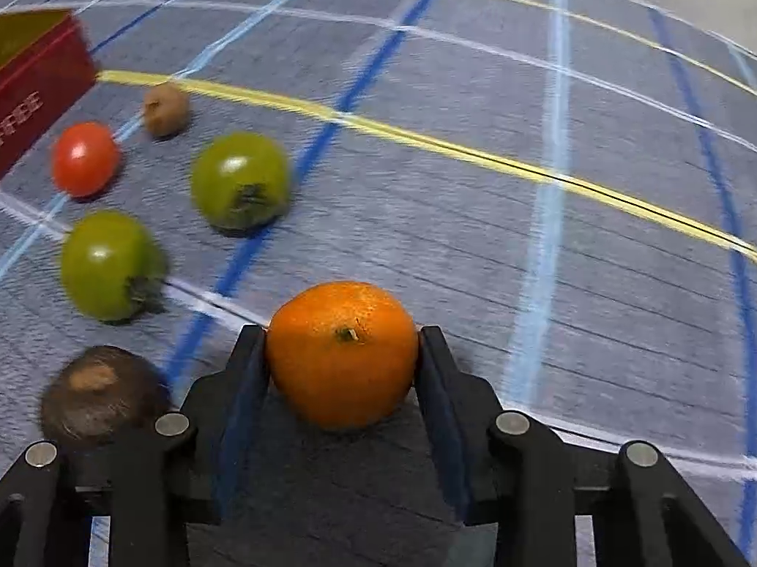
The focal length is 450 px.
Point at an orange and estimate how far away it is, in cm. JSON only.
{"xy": [340, 347], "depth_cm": 10.0}
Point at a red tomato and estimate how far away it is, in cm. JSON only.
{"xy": [84, 166], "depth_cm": 17.0}
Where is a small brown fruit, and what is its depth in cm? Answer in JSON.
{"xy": [165, 103], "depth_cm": 19.6}
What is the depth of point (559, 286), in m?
0.15
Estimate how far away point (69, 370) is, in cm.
11.0
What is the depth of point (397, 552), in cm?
9.7
